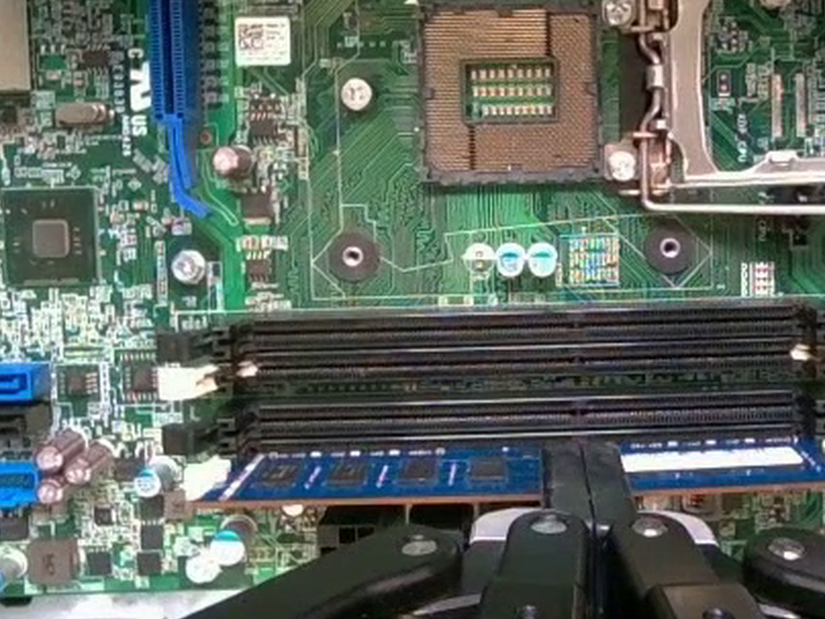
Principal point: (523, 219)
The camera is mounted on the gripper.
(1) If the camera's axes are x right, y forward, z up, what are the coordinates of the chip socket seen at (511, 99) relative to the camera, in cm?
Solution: (-0.3, 18.9, 2.8)
